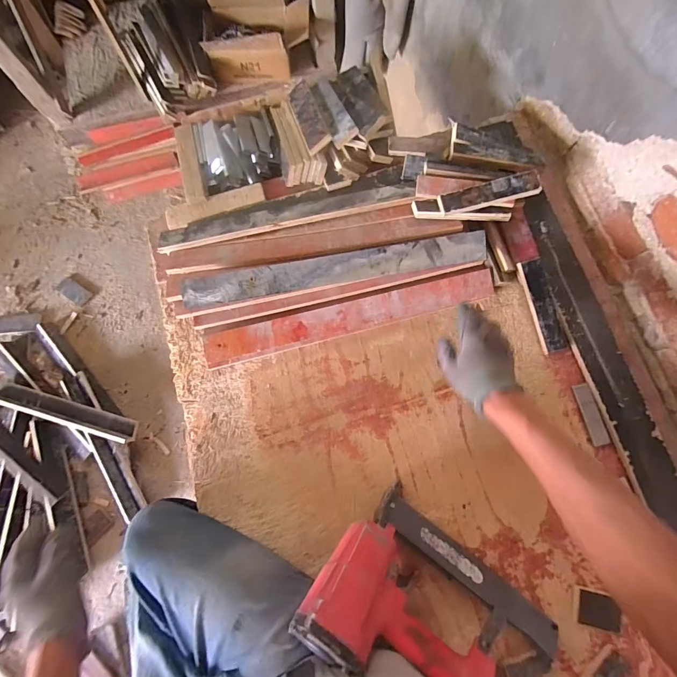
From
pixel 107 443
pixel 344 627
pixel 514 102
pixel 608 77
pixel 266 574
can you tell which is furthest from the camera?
pixel 107 443

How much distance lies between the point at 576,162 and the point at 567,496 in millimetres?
637

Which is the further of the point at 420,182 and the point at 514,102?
the point at 514,102

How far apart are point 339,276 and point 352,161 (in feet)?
0.801

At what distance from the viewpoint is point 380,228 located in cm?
63.0

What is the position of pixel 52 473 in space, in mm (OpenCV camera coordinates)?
(-977, 462, 1212)

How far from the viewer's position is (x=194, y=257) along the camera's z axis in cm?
61.6

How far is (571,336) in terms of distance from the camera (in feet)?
2.057

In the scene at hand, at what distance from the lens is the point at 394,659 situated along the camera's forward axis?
44.5cm

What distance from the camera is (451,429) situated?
0.599 m

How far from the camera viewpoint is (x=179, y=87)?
134.9 centimetres

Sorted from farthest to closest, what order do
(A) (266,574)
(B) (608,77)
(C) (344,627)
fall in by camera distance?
(B) (608,77) → (A) (266,574) → (C) (344,627)

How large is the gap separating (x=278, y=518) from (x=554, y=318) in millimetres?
575

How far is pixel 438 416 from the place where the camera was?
1.983 feet

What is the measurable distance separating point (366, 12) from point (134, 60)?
922 millimetres

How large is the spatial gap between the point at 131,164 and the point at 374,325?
1.497m

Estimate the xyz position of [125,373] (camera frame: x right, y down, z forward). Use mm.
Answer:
(-794, 131, 1319)

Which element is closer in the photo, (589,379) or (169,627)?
(169,627)

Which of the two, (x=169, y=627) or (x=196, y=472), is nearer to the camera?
(x=169, y=627)

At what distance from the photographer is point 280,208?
65.9 centimetres

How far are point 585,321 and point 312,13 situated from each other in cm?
148.2

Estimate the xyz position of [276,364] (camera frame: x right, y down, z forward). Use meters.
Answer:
(-0.109, 0.046, 0.629)

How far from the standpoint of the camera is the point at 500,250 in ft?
2.088
